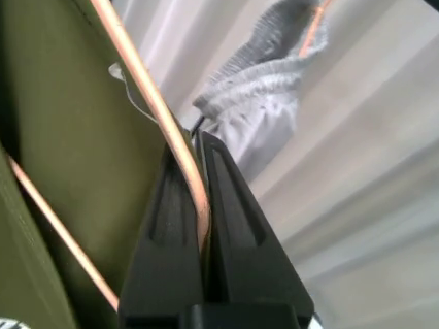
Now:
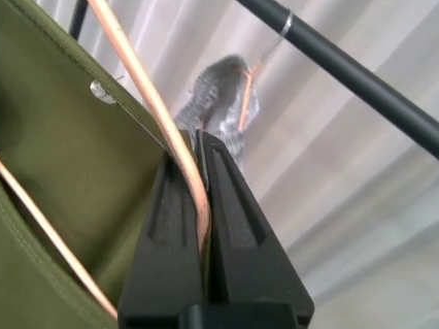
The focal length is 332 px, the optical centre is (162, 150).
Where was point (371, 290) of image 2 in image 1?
[407, 262]
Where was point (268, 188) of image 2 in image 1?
[305, 152]
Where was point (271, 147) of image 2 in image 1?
[313, 110]
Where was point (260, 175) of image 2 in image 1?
[298, 139]
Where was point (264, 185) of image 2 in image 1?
[301, 149]
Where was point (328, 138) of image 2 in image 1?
[378, 102]
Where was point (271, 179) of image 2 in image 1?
[310, 144]
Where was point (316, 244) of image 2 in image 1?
[352, 213]
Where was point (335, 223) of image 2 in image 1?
[376, 192]
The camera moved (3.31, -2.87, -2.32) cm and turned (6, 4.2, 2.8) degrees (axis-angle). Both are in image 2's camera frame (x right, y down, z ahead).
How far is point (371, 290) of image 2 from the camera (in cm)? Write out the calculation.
Match in image 1: (407, 262)
Lens distortion: too large to triangulate
Depth ≈ 99.4 cm
